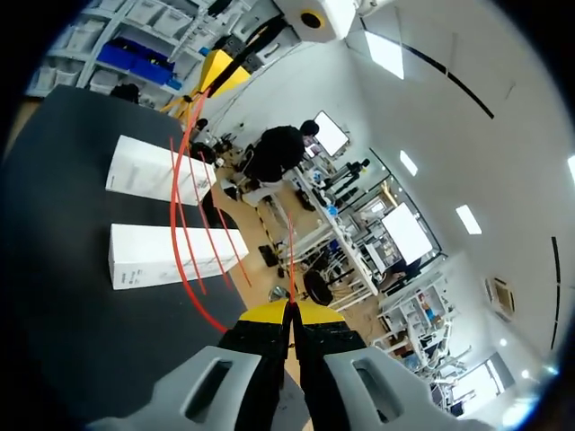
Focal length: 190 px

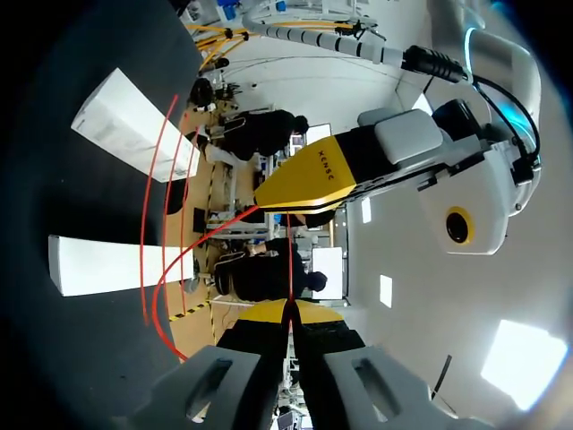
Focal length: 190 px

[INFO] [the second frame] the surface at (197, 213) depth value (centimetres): 176
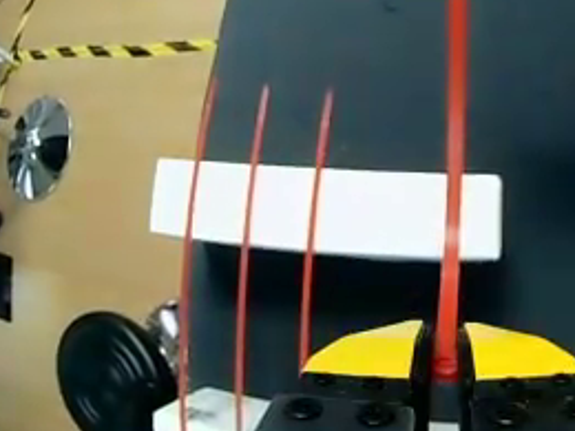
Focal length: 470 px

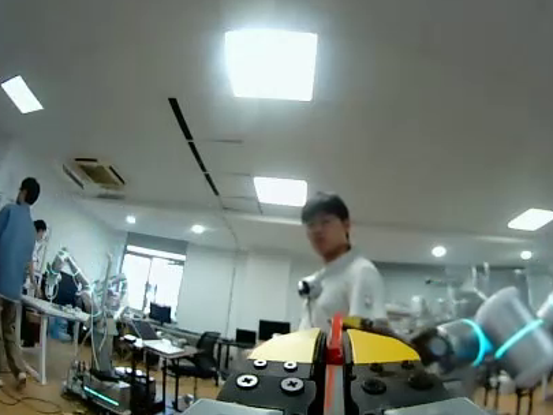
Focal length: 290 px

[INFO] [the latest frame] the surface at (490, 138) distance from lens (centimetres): 197
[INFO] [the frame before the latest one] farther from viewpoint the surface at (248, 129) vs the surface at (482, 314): surface at (248, 129)
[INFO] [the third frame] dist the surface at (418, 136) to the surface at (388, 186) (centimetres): 13
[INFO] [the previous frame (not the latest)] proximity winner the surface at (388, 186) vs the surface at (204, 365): surface at (388, 186)
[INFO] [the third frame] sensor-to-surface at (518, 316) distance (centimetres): 40
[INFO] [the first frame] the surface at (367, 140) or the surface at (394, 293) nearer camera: surface at (394, 293)
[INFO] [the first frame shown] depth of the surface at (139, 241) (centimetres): 21
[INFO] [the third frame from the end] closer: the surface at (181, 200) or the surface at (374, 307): surface at (181, 200)
